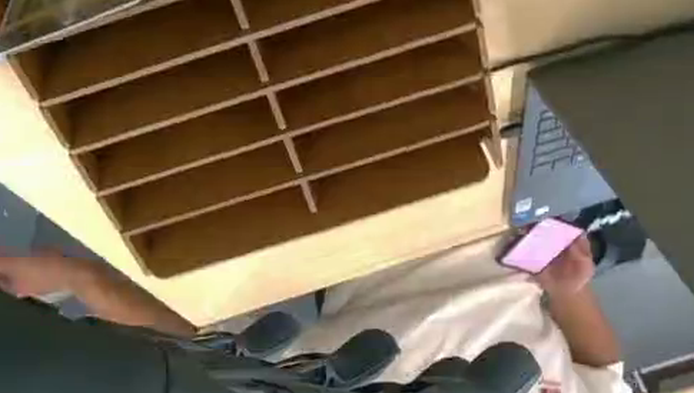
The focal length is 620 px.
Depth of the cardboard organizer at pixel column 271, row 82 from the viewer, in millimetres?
approximately 287 millimetres
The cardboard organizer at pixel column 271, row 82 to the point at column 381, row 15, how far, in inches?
approximately 2.5 inches
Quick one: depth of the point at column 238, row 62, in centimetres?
approximately 30.0 centimetres
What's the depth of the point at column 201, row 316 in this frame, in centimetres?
approximately 72.7 centimetres
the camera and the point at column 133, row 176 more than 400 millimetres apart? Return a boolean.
false
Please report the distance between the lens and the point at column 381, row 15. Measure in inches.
approximately 11.7 inches
